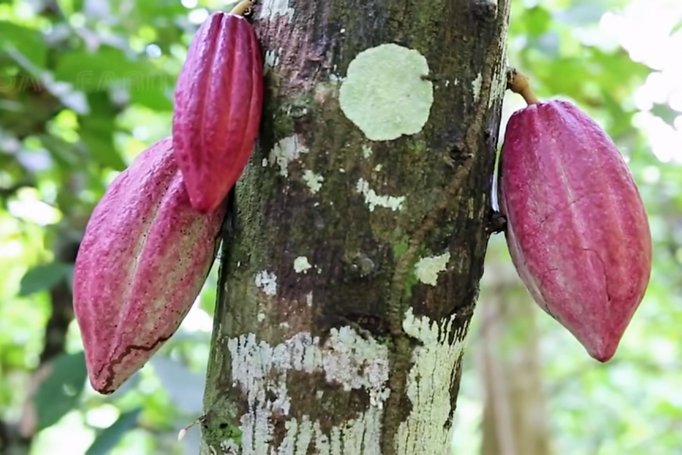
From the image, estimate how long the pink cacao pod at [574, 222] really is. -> around 6.6 inches
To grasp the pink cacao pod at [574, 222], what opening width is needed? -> around 3.5 inches
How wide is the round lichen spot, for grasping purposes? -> around 2.4 inches
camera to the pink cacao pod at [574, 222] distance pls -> around 28.5 inches
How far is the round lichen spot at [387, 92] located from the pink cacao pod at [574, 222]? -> around 5.7 inches
